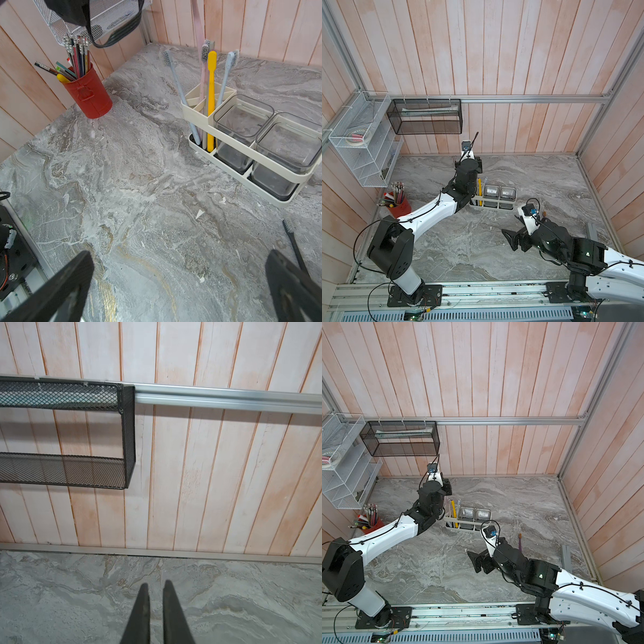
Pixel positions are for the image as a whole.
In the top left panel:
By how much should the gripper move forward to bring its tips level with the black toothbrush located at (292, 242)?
13.2 centimeters in the pointing direction.

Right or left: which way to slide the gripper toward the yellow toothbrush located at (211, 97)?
I'd say right.

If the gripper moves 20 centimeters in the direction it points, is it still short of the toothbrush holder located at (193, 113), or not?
yes

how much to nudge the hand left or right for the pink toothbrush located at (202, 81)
Approximately 3.5 centimeters to the right.

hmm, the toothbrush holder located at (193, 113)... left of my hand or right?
I'd say right.

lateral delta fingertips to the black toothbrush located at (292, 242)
Just about 17.1 centimeters to the right.

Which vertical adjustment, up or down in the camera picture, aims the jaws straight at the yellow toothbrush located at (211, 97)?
Up, in its own frame.

